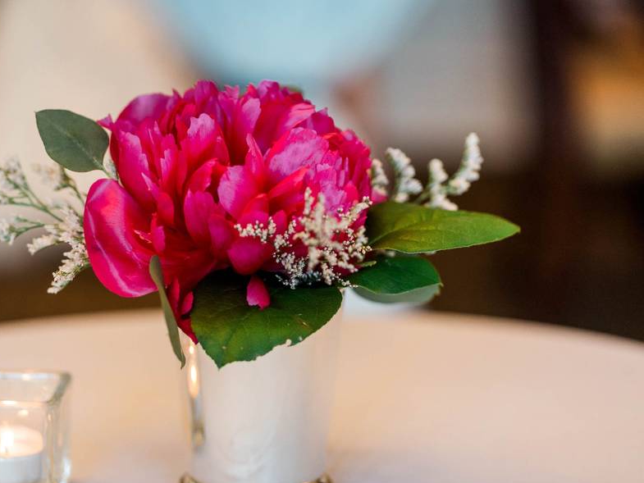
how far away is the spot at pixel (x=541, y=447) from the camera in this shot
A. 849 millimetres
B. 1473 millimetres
A
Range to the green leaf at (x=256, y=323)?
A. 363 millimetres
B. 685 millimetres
B
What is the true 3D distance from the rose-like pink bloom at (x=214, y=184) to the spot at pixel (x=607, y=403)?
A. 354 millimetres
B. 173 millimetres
A
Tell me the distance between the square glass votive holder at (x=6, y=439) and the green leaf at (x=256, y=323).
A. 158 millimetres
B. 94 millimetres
A
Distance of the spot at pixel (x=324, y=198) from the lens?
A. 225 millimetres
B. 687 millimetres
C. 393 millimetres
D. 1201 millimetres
B
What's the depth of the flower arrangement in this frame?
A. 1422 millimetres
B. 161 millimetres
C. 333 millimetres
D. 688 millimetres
D
